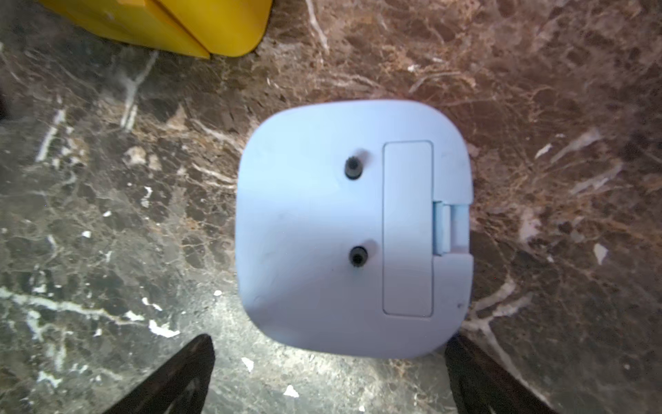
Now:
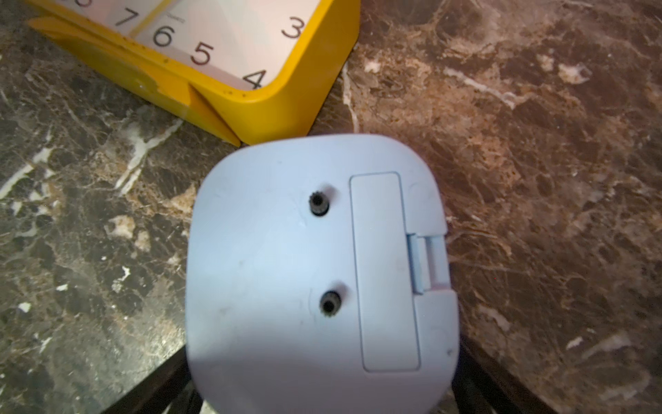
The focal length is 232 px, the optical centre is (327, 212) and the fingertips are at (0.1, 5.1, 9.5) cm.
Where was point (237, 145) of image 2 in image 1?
[207, 58]
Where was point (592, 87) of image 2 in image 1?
out of view
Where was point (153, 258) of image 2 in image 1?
[165, 174]
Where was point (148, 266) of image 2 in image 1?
[163, 181]
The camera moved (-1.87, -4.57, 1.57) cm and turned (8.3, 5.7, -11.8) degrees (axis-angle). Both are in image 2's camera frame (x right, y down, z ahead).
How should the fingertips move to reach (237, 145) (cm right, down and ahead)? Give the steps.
In image 1: (207, 58)
Lens distortion: small
Corrected for the turn = (207, 58) rotated by (-8.3, -5.7, 11.8) degrees = (219, 74)
Parallax in y = 74 - 145 = -71 px
Pixels from centre = 74 - 212 = -138 px
Depth = (focal length · move down - pixels from centre · move ahead) / parallax = (232 · (-4.57) - (-138) · 1.57) / (-71) = (-1060.24 - (-216.66)) / (-71) = -843.58 / (-71) = 11.9 cm
Right of the camera ≈ -4.7 cm
Down from the camera ≈ -3.2 cm
Offset = (right, down, depth) - fingertips = (-4.7, -3.2, 11.9) - (0.1, 5.1, 9.5) = (-4.8, -8.3, 2.4) cm
Would closing now pinch that exact spot? no
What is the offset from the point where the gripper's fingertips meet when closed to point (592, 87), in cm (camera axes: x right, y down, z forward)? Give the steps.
In image 1: out of view, so can't triangulate
Estimated depth ≈ 12.7 cm
Right of the camera ≈ 14.5 cm
Down from the camera ≈ -6.4 cm
Offset = (right, down, depth) - fingertips = (14.5, -6.4, 12.7) - (0.1, 5.1, 9.5) = (14.4, -11.5, 3.2) cm
Would closing now pinch that exact spot? no
